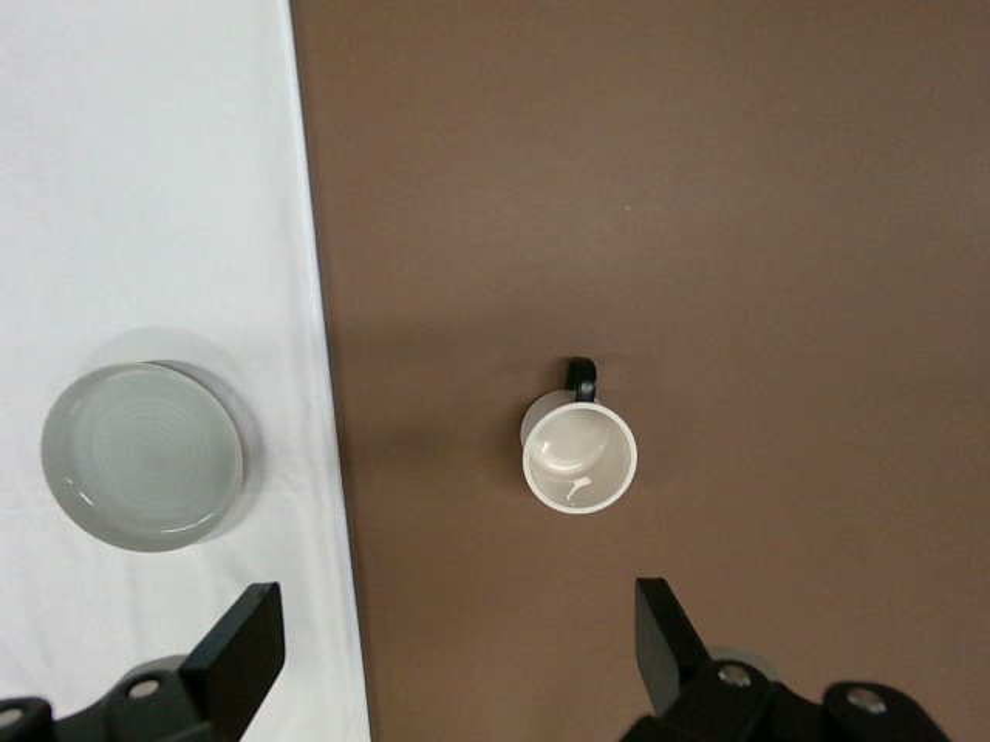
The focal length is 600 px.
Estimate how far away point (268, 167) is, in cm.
53.0
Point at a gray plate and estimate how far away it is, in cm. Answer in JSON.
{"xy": [143, 459], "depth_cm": 56.6}
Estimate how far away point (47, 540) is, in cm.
58.7
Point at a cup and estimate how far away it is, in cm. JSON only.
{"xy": [579, 447], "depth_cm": 57.9}
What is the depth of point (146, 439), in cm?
56.1
